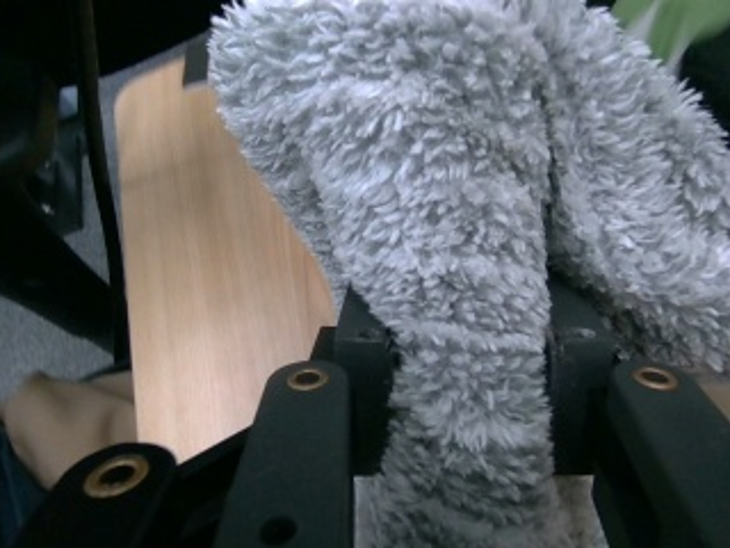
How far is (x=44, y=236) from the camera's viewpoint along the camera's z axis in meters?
0.373

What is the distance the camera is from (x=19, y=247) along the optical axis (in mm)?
366

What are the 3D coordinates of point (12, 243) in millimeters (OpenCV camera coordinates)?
(-239, -21, 360)

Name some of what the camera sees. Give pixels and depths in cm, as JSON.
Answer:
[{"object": "fluffy grey striped cloth", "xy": [466, 229], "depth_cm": 7.6}]

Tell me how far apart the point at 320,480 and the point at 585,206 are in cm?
5.9

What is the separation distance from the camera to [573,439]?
77 millimetres

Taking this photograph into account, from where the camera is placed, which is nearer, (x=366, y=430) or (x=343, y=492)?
(x=343, y=492)

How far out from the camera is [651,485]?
5.4 cm

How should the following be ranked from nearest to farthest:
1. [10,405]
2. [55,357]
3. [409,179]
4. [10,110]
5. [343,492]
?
[343,492] → [409,179] → [10,110] → [10,405] → [55,357]

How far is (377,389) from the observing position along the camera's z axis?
79 millimetres

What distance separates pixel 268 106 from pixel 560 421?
0.227 ft

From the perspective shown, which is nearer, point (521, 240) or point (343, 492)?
point (343, 492)

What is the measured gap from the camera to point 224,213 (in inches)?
13.62

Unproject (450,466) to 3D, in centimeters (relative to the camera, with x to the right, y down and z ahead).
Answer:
(1.4, 3.0, 7.7)

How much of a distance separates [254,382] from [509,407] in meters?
0.239

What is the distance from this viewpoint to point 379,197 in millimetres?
79

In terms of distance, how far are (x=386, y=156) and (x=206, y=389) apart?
259 millimetres

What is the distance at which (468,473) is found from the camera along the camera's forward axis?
76 millimetres
